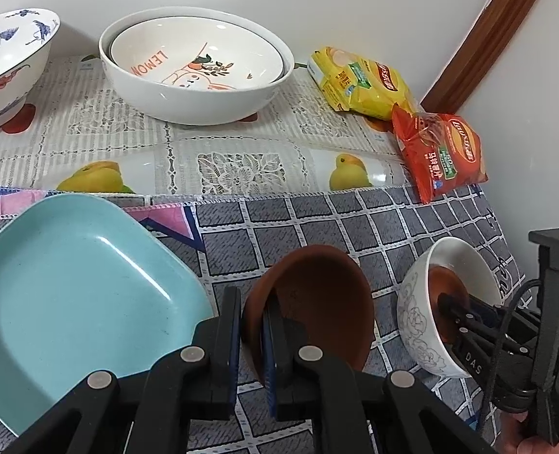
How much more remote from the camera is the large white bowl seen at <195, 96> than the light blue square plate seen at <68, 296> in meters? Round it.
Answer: 0.06 metres
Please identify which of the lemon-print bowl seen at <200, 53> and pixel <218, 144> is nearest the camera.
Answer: Pixel <218, 144>
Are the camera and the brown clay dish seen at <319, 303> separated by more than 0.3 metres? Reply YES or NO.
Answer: NO
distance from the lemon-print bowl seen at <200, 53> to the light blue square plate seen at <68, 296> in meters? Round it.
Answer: 0.31 metres
